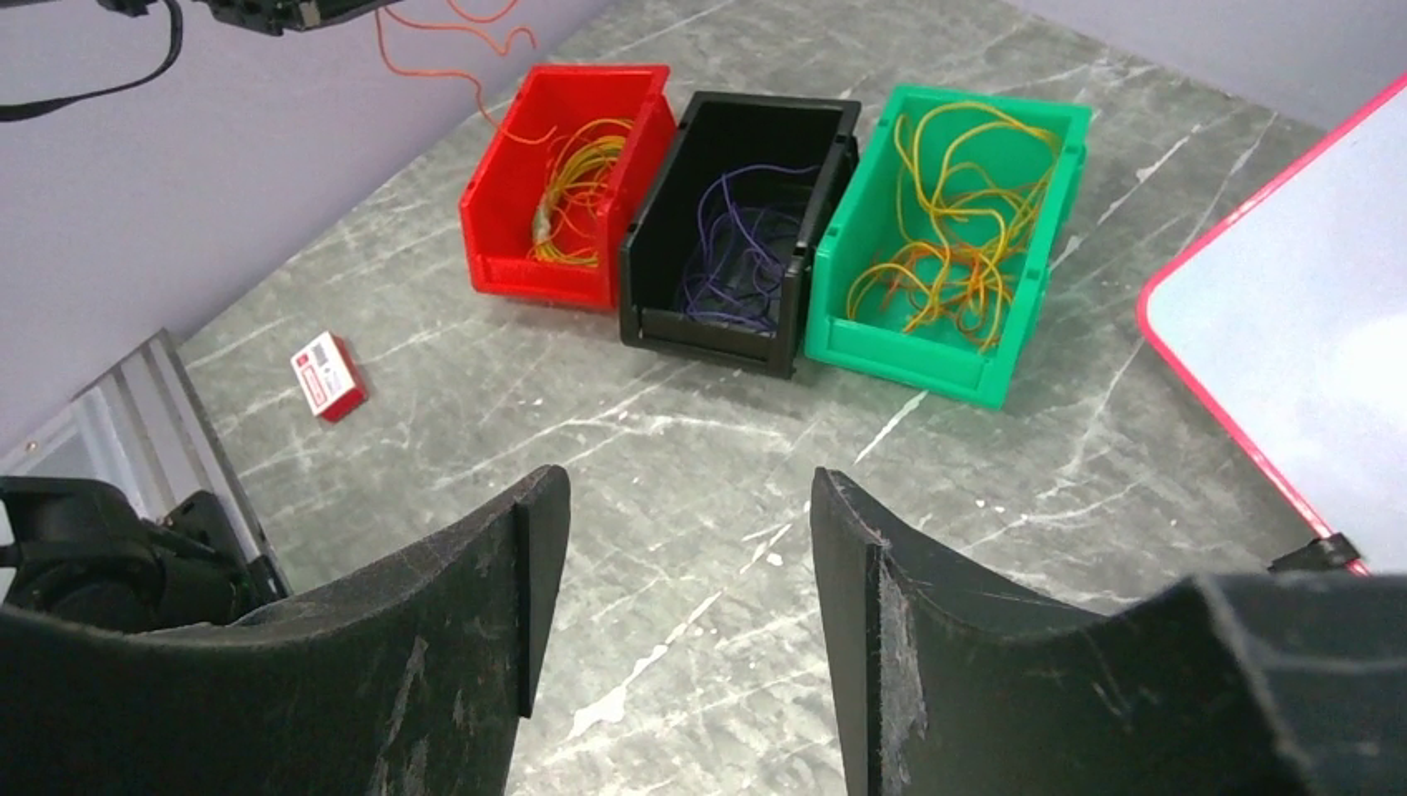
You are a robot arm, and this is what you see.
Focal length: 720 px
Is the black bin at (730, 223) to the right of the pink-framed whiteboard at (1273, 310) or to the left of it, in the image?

left

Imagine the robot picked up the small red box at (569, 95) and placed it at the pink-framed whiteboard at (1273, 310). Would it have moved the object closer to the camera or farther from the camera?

closer

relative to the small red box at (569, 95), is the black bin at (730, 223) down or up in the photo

down

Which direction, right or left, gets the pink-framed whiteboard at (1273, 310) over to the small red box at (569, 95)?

left

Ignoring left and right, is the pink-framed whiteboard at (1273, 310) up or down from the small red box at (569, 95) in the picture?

down

